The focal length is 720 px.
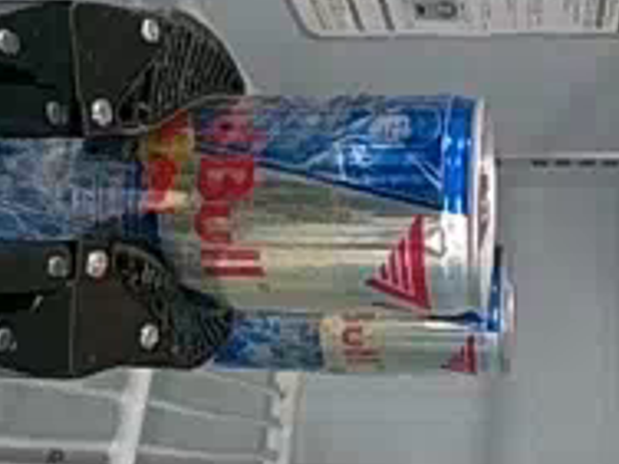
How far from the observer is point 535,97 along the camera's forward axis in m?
0.35

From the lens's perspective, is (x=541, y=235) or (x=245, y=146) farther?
(x=541, y=235)

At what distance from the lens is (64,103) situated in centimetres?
14.6

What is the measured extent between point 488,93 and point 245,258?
22.5 cm

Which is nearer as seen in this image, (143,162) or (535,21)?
(143,162)

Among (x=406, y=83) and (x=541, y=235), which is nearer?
(x=406, y=83)

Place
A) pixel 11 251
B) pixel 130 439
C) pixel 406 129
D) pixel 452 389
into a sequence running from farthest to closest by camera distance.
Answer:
pixel 452 389 → pixel 130 439 → pixel 406 129 → pixel 11 251

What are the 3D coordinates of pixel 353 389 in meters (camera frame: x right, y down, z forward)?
(0.029, 0.096, 0.446)

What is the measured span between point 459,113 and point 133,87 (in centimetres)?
7.4

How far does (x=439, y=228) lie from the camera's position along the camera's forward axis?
150 millimetres

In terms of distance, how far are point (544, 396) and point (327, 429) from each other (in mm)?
131

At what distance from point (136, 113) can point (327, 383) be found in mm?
312

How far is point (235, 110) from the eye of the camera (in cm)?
18.9

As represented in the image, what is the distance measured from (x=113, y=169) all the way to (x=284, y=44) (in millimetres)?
179

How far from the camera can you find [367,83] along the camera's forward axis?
36.8 cm

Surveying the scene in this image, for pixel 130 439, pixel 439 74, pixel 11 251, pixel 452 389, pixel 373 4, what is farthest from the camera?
pixel 452 389

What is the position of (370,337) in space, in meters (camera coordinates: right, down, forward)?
(0.023, 0.039, 0.271)

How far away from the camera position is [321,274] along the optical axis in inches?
6.41

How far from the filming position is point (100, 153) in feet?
0.60

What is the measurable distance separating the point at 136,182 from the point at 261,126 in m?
0.03

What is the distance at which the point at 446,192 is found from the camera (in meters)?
0.15

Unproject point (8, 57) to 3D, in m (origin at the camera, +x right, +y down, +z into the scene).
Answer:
(-0.051, -0.031, 0.135)

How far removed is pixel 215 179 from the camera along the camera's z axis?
0.18 meters
